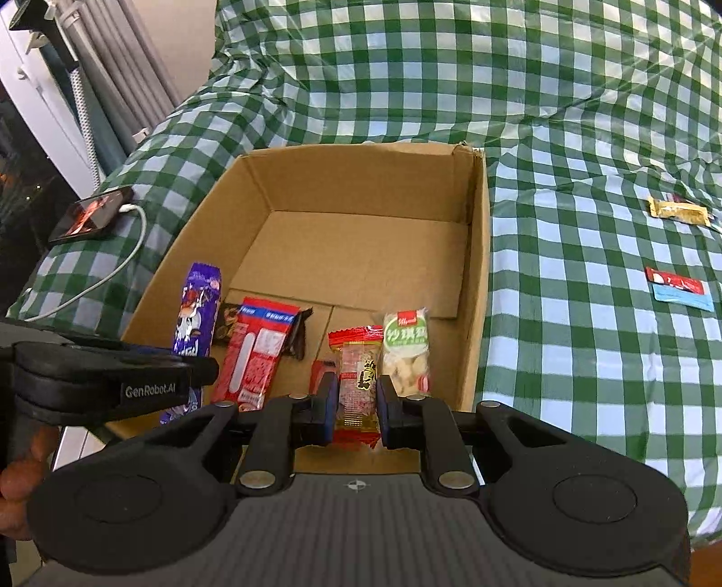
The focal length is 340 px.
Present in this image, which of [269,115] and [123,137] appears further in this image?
[123,137]

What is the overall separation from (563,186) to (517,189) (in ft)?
0.235

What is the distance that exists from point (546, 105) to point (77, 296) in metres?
0.710

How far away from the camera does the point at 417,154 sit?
31.0 cm

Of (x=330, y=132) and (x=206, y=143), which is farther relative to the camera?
(x=330, y=132)

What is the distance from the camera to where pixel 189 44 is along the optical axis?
0.662 metres

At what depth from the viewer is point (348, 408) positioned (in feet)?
0.428

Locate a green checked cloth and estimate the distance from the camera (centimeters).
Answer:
(565, 114), 42.8 centimeters

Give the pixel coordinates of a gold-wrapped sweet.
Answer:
(678,211)

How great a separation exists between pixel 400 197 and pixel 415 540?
0.361 m

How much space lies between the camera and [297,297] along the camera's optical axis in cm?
35.6

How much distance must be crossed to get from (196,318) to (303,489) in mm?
176

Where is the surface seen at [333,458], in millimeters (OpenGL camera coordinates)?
(-21, -128, -257)

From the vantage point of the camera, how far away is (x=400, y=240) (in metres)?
0.373

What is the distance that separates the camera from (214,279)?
0.210 metres

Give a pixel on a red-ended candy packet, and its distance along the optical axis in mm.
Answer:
(358,379), 143 mm

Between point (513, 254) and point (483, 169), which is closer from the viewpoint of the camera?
point (483, 169)

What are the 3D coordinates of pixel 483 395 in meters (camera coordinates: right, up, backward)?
(0.113, -0.084, -0.282)

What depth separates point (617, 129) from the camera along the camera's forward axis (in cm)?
39.9

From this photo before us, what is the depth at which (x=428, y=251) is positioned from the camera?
0.357 metres
